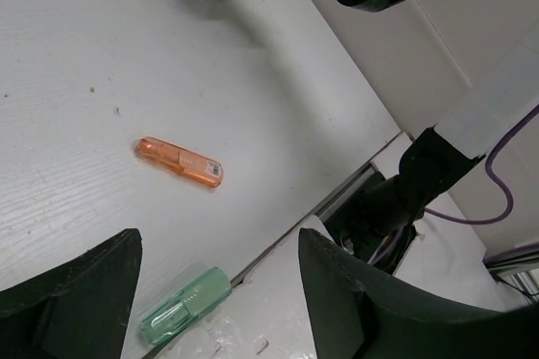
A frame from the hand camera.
If the gripper were to line up with the orange USB stick at (179, 162), would it shift left or right? -> left
Right or left: which way to slide the gripper toward the green USB stick at (184, 310)? -> left
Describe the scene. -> A white surface holds two small translucent plastic objects, one orange and one green. Dark gripper fingers reach in from the bottom of the view. On the right there is some black equipment with a purple cable.
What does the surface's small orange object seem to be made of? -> Translucent plastic
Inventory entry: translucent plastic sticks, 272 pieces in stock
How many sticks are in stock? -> 272 pieces
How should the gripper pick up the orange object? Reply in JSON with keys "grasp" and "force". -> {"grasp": "pinch across its narrow sides near the middle", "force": "gentle"}
